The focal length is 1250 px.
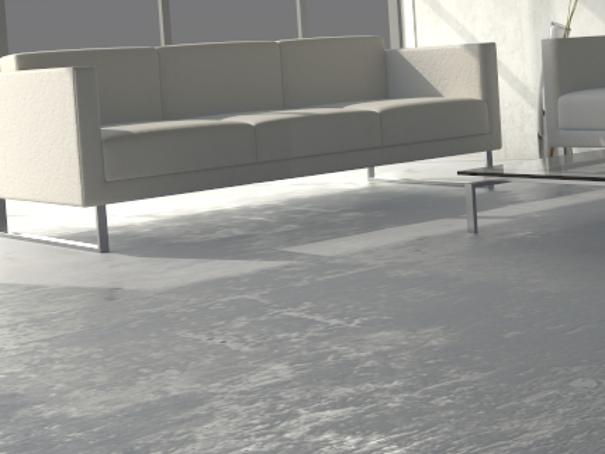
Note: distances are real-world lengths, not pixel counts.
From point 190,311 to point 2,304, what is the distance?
0.57 metres

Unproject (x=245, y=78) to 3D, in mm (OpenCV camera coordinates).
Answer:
(-227, -597, 4986)

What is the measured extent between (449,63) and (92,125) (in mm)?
1756

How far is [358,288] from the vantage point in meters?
3.08

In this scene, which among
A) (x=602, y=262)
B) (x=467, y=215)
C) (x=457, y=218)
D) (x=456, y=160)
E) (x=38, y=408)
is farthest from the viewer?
(x=456, y=160)

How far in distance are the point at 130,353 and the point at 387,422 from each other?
784 millimetres

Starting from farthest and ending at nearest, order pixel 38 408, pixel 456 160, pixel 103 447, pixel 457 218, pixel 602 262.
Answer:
pixel 456 160
pixel 457 218
pixel 602 262
pixel 38 408
pixel 103 447

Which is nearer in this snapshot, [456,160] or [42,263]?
[42,263]

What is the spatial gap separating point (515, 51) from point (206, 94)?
6.52 feet

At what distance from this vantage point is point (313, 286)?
10.4 feet

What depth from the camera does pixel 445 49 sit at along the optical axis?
5125 mm

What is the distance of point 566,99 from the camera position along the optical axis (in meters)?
4.89

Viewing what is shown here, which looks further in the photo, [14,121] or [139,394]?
[14,121]

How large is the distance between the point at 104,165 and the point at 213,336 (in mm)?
1447

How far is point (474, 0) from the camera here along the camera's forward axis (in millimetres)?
6370

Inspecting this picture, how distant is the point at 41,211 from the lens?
537cm

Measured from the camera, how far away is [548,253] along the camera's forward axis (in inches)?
133

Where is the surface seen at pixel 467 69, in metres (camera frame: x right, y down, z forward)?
(0.67, -0.64, 5.04)

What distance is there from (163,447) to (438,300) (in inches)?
42.5

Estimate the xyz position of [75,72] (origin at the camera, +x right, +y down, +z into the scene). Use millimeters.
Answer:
(-702, -482, 3908)

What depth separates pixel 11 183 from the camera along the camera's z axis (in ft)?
14.3

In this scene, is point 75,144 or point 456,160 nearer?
point 75,144

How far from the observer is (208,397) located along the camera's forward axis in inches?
86.7
